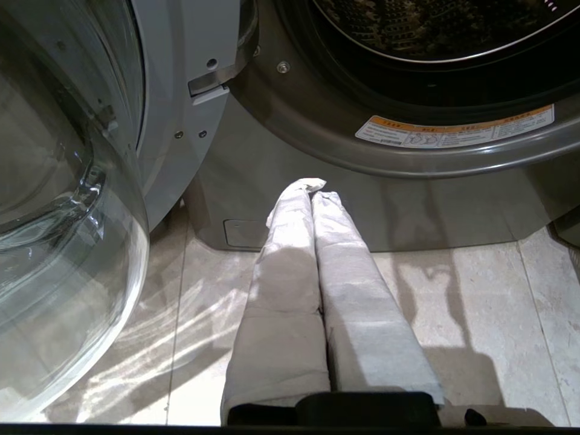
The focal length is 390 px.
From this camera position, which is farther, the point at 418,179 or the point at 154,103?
the point at 418,179

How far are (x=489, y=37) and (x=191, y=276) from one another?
600 mm

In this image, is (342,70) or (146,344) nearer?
(342,70)

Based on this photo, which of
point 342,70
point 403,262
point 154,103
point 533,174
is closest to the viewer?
point 154,103

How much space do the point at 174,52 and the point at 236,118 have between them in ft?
0.526

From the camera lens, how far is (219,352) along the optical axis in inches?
26.90

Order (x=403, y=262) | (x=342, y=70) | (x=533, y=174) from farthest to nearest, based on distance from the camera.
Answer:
(x=403, y=262) > (x=533, y=174) > (x=342, y=70)

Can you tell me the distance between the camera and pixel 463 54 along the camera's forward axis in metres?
0.517

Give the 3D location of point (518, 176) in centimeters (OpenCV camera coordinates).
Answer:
(31.6, -5.7, 55.9)

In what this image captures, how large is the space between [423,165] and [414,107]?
93 mm

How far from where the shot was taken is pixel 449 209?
0.635 meters

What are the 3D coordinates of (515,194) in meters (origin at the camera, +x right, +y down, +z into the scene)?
(0.340, -0.034, 0.611)

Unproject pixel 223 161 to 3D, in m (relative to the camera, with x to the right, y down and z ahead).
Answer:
(-0.084, -0.069, 0.486)

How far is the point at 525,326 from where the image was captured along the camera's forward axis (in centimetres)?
74.7

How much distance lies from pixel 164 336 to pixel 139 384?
8.5 cm

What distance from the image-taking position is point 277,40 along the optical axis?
374mm

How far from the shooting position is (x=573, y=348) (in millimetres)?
732

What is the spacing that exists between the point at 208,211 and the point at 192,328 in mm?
231

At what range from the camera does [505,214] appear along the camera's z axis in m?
0.672

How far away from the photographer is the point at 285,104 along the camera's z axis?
17.53 inches

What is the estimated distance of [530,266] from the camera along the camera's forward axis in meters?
0.802

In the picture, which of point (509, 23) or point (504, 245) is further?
point (504, 245)

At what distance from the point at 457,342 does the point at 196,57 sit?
0.677 meters
